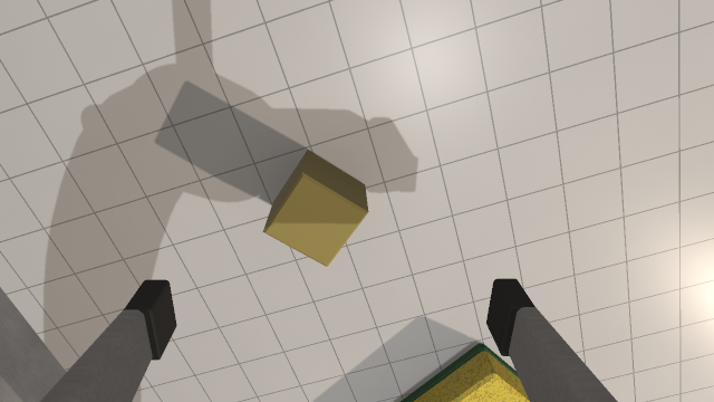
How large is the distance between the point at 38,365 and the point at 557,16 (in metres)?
0.753

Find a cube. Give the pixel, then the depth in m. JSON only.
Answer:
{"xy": [317, 209], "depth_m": 0.205}

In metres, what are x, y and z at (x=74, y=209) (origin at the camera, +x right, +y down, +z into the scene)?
(-0.153, 0.005, 0.240)

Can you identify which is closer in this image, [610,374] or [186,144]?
[186,144]

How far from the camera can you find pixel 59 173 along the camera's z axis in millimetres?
232

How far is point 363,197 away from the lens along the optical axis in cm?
22.0

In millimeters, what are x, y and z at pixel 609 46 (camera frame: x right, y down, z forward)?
(122, -74, 214)

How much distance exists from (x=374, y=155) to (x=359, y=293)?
8.7 centimetres

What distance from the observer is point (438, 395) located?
0.925ft

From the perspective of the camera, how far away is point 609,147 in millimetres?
235

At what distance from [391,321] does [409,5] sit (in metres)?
0.181

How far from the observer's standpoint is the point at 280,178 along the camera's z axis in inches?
9.32

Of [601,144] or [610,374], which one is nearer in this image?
[601,144]

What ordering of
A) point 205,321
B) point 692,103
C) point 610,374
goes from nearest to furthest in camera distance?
1. point 692,103
2. point 205,321
3. point 610,374

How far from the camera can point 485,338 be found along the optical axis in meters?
0.286

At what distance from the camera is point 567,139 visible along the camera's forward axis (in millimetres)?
232

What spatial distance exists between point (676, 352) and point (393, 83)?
0.862ft

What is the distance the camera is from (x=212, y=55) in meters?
0.210
